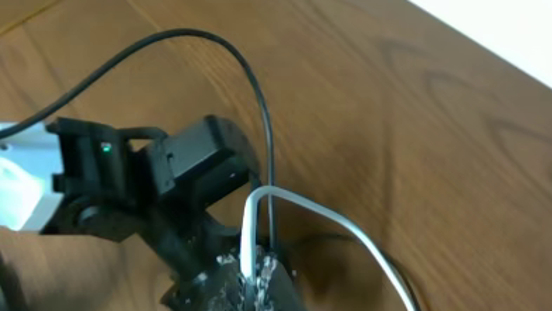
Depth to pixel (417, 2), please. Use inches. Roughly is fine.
30 in.
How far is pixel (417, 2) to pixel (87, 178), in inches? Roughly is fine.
25 in.
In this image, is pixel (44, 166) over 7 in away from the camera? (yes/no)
Yes.
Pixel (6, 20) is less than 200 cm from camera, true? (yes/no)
Yes.
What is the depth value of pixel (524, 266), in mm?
534 mm.
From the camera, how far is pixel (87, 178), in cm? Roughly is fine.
31 cm.
